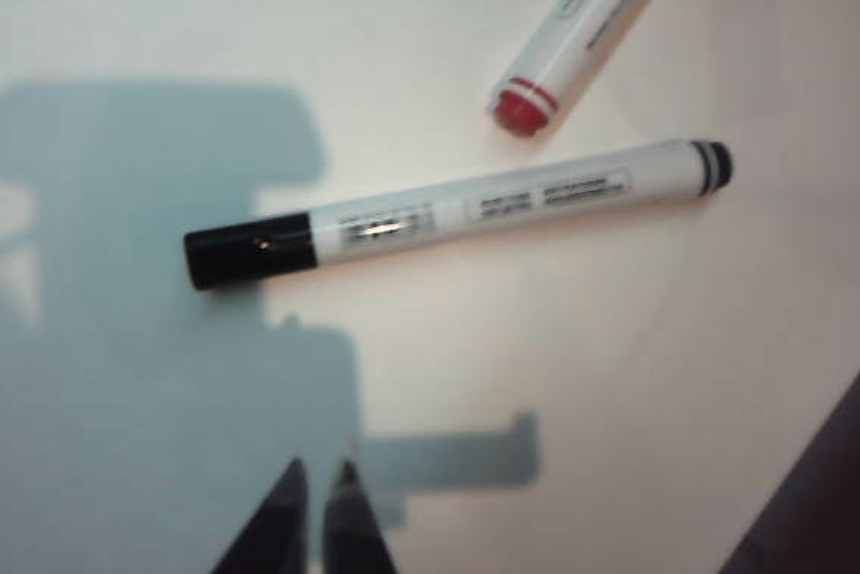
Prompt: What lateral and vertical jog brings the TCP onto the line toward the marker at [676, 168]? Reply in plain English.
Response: Getting the TCP in line with the marker at [676, 168] takes 0.084 m right and 0.001 m up.

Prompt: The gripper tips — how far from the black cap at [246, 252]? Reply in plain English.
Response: Measured at the fingertips, my distance to the black cap at [246, 252] is 0.083 m.

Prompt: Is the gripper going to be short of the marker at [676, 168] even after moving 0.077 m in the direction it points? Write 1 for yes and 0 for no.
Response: 1

